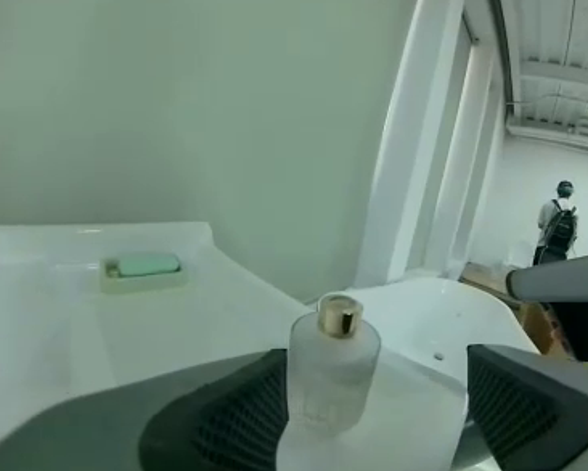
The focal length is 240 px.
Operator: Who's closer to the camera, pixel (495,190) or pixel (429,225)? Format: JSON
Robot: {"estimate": "pixel (429,225)"}
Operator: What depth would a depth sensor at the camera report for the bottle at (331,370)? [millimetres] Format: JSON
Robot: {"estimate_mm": 147}
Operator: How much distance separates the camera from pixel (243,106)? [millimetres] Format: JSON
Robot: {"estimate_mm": 624}
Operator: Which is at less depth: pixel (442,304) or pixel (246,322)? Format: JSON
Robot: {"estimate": "pixel (246,322)"}
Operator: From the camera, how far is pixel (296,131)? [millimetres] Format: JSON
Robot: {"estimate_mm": 751}
